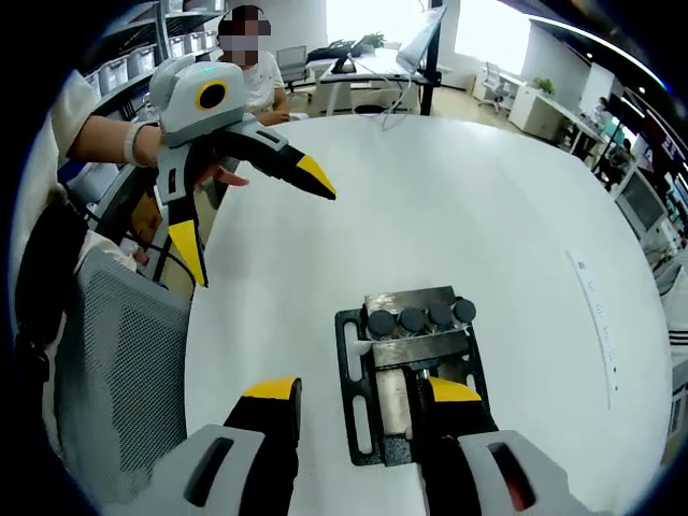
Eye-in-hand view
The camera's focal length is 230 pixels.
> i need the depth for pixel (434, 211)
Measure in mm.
291 mm.
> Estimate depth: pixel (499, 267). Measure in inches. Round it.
10 in.
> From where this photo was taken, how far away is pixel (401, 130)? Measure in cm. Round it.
43 cm.
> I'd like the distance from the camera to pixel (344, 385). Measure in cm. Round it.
18 cm.
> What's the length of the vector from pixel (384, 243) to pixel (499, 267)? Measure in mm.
149 mm.
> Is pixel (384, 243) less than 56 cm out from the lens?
Yes.
